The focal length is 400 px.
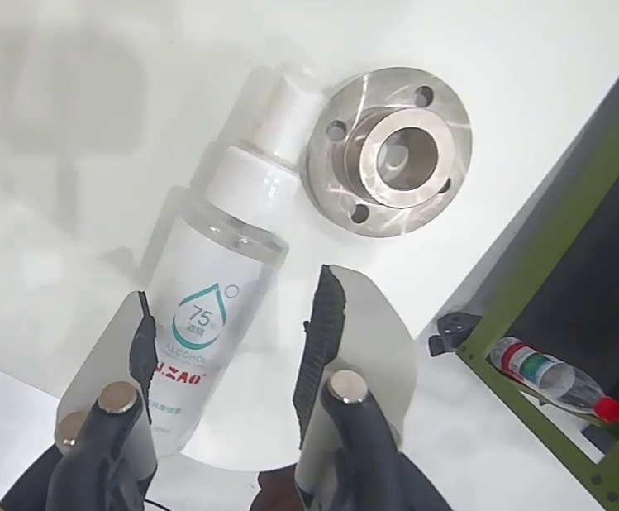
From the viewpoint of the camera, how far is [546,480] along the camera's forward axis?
41.09 inches

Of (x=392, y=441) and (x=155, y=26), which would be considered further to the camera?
(x=155, y=26)

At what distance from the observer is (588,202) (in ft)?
2.334

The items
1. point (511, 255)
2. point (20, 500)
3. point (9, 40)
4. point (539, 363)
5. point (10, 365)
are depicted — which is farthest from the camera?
point (511, 255)

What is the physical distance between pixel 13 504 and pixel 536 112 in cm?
19.3

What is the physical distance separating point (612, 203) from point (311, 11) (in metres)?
0.756

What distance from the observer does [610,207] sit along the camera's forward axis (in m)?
0.722

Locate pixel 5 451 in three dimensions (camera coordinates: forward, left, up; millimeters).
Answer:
(450, 418, -268)

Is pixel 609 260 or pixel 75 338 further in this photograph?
pixel 609 260

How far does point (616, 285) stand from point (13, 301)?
911mm

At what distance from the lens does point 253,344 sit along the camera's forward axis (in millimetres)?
171

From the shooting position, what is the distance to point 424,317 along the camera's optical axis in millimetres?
175

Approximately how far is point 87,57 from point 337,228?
0.110 m

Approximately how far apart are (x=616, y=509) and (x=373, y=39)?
57.0 cm

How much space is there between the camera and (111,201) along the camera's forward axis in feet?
0.486

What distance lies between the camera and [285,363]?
0.175 m

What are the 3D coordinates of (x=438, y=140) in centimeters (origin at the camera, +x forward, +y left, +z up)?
(13.3, -3.8, 3.4)

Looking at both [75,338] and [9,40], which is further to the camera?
[75,338]

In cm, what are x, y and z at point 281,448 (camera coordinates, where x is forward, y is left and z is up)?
(18.7, 1.5, -9.6)

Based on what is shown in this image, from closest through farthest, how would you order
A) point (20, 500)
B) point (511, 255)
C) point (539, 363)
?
point (20, 500)
point (539, 363)
point (511, 255)

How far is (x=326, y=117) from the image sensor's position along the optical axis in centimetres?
14.3

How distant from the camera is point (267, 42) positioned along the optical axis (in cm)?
14.2

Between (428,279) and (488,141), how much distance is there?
0.055m
